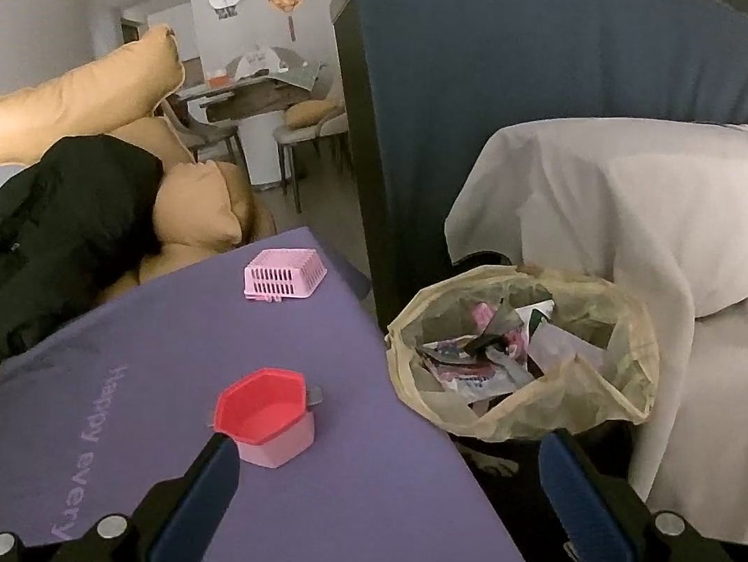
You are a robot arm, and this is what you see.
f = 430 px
How far does the camera sit from the black coat? 595mm
Which is further into the scene, the yellowish bag or the pink basket? the pink basket
What is the true length of the pink basket, not its size in pixels? 91mm
Calculate the distance from the purple table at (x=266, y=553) to the yellowish bag at (x=522, y=364). 237mm
